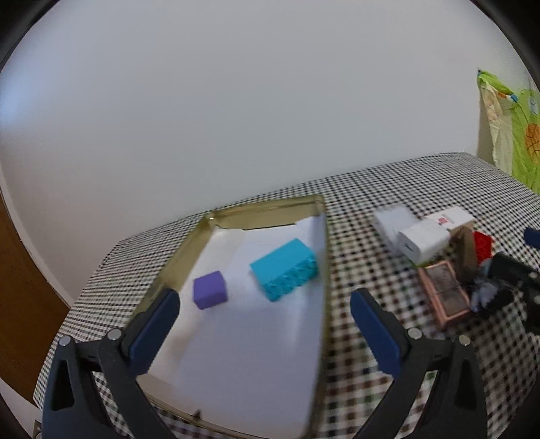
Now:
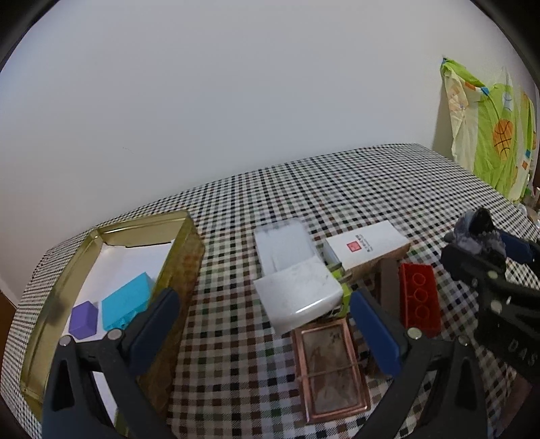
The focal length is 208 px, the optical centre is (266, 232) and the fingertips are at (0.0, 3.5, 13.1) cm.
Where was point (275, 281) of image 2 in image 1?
[413, 229]
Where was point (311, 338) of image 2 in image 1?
[431, 272]
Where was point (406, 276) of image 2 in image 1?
[475, 239]
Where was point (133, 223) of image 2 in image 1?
[259, 207]
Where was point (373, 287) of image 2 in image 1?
[454, 248]
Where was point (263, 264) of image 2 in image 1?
[387, 232]
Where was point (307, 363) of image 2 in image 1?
[434, 285]
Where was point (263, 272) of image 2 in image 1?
[387, 238]
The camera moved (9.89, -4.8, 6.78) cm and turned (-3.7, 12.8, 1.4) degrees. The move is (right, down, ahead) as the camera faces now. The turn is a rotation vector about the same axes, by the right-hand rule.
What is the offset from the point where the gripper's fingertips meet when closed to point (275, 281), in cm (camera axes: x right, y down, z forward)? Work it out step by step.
Match in image 1: (413, 229)
Lens distortion: too large to triangulate
Depth ≈ 13.2 cm
Right of the camera = (x - centre x) × depth / focal length = (275 - 266) × 13.2 / 208 = 0.6 cm
Down from the camera = (y - centre y) × depth / focal length = (281 - 232) × 13.2 / 208 = 3.1 cm
Offset = (right, down, depth) - fingertips = (0.6, 3.1, 13.2) - (0.0, 3.5, 13.1) = (0.6, -0.4, 0.1) cm
If I closed now, would that point be between the fingertips? yes
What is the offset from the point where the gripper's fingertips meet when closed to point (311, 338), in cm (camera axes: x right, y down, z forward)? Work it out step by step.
Match in image 1: (431, 272)
Lens distortion: noticeable, but triangulation still works here
Corrected for the turn = (431, 272) rotated by (3.7, -12.8, -1.4) degrees = (365, 251)
Parallax in y = 251 - 338 = -87 px
Pixels from centre = 251 - 232 = 19 px
Depth = (focal length × move down - pixels from centre × move ahead) / parallax = (208 × (-4.8) - 19 × 6.78) / (-87) = (-998.4 - 128.82) / (-87) = -1127.22 / (-87) = 13.0 cm
Right of the camera ≈ 3.1 cm
Down from the camera ≈ 7.4 cm
Offset = (right, down, depth) - fingertips = (3.1, 7.4, 13.0) - (0.0, 3.5, 13.1) = (3.1, 3.9, -0.1) cm
If I closed now, would that point be between the fingertips? no
